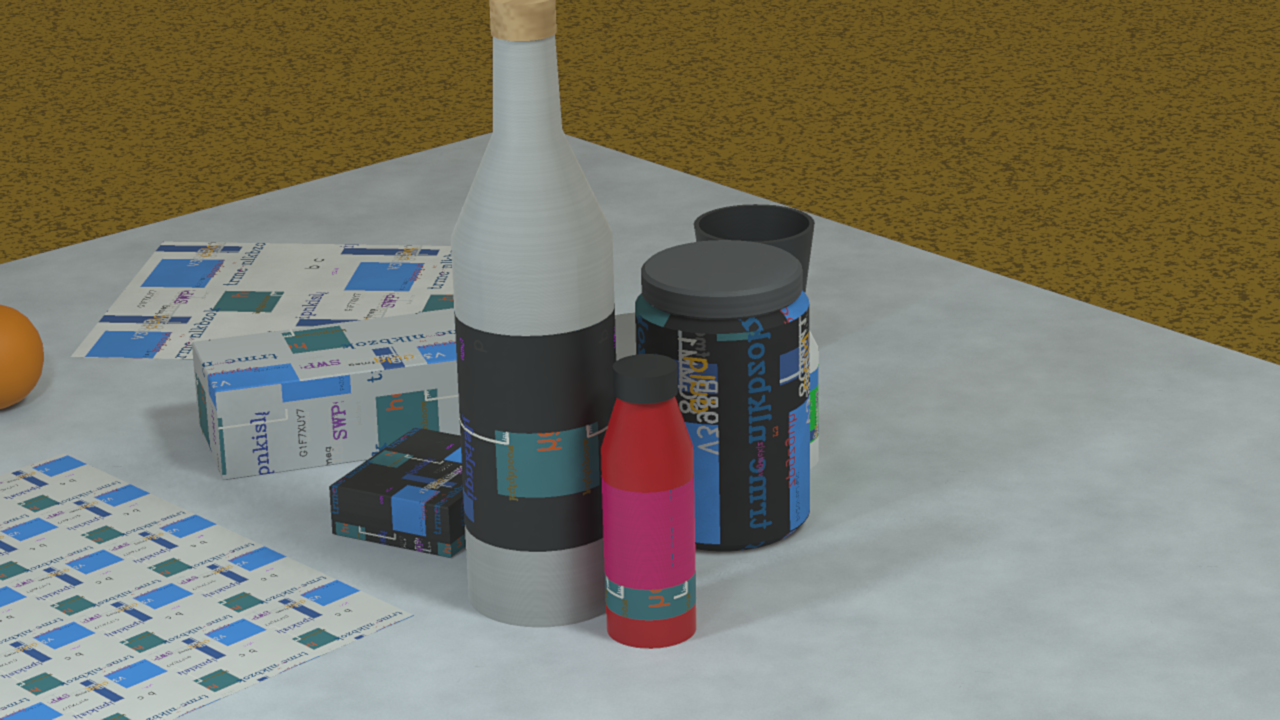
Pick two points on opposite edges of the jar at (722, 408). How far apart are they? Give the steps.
Physical size ≈ 15.7 cm
Endpoints: (722, 240), (722, 550)
Size in pixels = 550 - 240 = 310 px
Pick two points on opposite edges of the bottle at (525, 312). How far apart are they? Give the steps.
Physical size ≈ 7.5 cm
Endpoints: (454, 315), (614, 310)
Size in pixels = sqrt((614 - 454)^2 + (315 - 310)^2) = 160 px
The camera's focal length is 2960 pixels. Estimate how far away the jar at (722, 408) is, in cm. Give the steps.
Depth = focal length * physical size / size in pixels = 2960 * 15.7 / 310 = 149.9 cm
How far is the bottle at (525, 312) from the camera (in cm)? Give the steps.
Depth = focal length * physical size / size in pixels = 2960 * 7.5 / 160 = 138.8 cm
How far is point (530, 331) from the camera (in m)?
1.37
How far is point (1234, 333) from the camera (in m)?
4.22
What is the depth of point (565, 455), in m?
1.39
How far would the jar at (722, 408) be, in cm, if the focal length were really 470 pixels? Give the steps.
Depth = focal length * physical size / size in pixels = 470 * 15.7 / 310 = 23.8 cm
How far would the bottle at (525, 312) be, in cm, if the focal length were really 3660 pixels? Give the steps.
Depth = focal length * physical size / size in pixels = 3660 * 7.5 / 160 = 171.6 cm
